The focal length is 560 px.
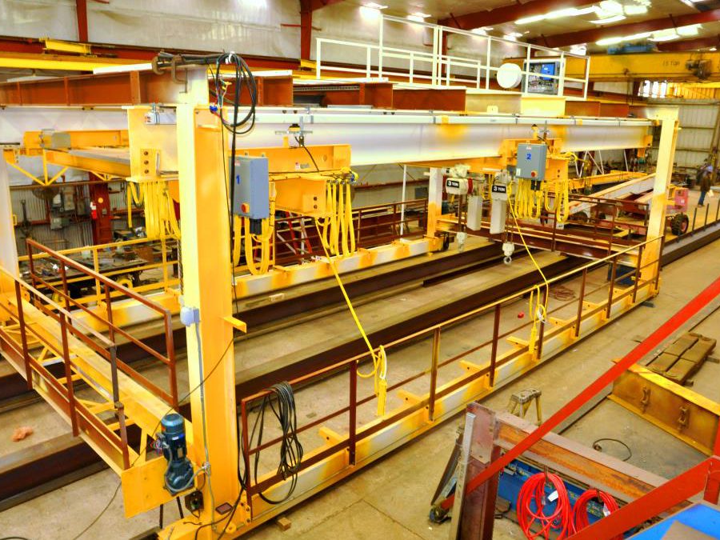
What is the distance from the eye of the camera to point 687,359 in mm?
8462

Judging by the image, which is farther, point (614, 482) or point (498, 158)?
point (498, 158)

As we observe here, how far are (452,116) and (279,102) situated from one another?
2893 mm

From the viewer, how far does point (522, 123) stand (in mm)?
8524

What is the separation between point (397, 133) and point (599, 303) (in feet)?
21.1

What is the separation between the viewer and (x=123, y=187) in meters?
15.4

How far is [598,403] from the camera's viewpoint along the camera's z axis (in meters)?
7.42

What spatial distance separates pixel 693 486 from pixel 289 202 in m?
4.08

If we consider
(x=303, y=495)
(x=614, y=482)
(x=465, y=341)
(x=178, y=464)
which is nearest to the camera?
(x=614, y=482)

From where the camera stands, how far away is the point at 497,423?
4071 millimetres

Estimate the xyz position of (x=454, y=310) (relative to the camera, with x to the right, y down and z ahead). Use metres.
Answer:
(1.67, 0.72, 9.96)

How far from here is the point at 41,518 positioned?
5.36 metres

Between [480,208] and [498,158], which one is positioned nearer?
[498,158]

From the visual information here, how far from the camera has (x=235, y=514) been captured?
4808 mm

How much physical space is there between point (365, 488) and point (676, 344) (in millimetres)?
6231

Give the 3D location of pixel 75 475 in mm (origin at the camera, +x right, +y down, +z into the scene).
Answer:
(-3003, 2171, 5939)

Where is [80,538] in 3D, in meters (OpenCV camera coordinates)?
(-2.55, 2.45, 5.13)

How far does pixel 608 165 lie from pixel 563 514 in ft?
99.7

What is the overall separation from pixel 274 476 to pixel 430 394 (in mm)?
2179

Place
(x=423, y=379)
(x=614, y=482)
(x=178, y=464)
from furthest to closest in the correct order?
(x=423, y=379) > (x=178, y=464) > (x=614, y=482)

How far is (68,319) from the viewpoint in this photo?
289 inches

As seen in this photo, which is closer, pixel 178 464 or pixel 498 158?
pixel 178 464

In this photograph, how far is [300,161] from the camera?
17.7 feet
